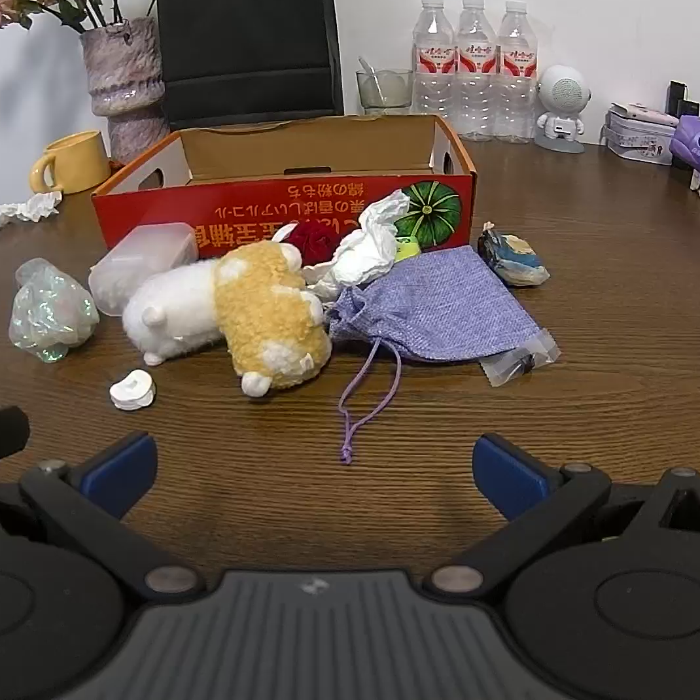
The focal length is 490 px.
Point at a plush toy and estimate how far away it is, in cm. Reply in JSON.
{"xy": [269, 320], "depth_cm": 26.0}
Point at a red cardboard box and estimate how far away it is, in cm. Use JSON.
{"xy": [237, 184], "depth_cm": 37.7}
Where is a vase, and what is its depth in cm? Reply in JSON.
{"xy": [120, 54], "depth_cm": 61.4}
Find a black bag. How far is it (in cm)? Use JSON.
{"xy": [248, 22], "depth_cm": 58.2}
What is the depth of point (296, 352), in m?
0.259
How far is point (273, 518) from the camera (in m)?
0.213
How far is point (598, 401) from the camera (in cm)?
24.9
